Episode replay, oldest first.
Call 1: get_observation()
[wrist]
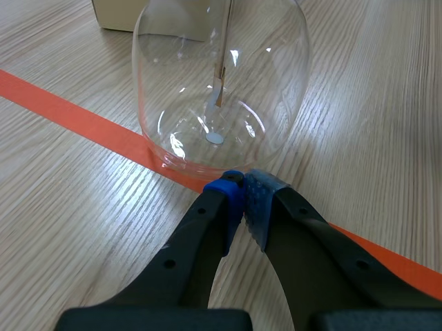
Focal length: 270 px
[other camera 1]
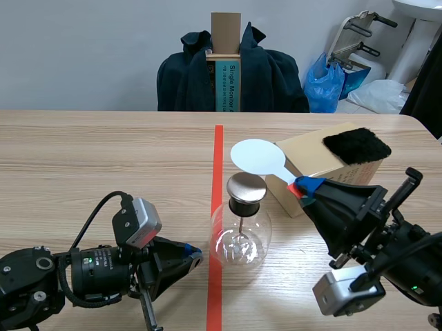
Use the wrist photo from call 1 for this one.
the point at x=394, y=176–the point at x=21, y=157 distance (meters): 0.24
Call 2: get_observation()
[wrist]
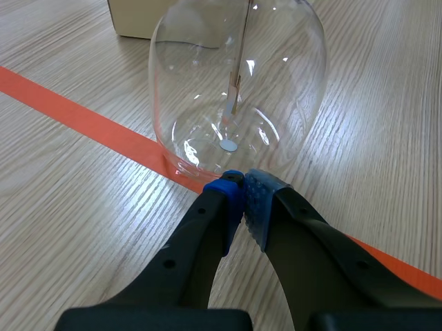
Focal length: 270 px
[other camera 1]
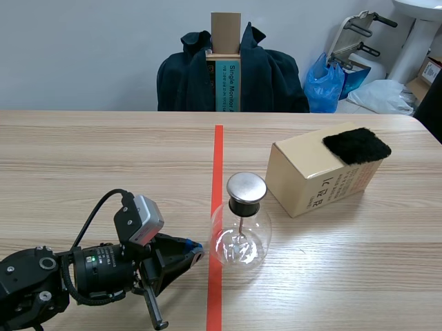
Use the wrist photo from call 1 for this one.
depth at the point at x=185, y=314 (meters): 0.04
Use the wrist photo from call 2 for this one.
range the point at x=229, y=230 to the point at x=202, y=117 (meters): 0.09
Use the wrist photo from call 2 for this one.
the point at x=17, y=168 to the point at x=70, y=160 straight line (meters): 0.03
